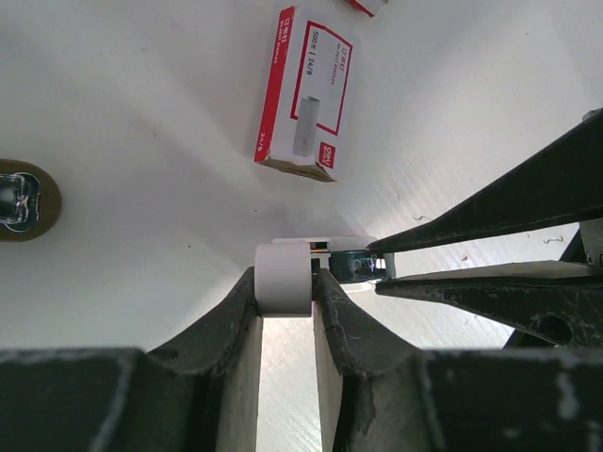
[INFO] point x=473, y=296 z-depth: 13.0 cm
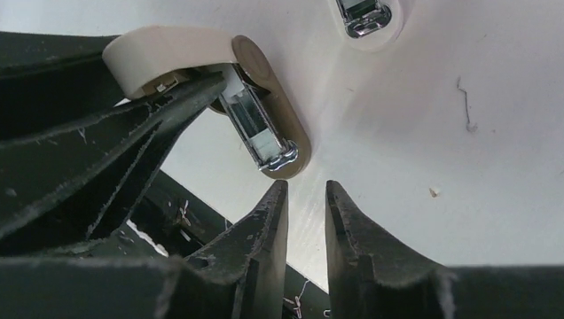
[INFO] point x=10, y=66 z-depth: 10.9 cm
